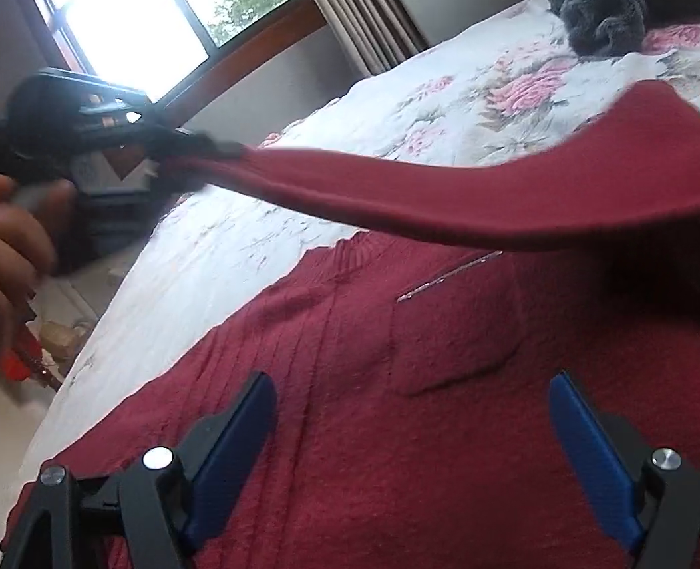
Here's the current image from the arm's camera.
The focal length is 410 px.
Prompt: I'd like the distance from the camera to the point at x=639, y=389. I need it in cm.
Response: 12.5

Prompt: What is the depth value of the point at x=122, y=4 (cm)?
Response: 161.4

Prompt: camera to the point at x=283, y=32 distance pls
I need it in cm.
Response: 162.3

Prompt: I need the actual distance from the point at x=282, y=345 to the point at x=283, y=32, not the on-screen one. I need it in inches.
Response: 70.7

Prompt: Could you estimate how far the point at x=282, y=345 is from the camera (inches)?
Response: 12.8

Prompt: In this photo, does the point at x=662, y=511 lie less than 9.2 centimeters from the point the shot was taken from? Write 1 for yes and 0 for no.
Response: 1

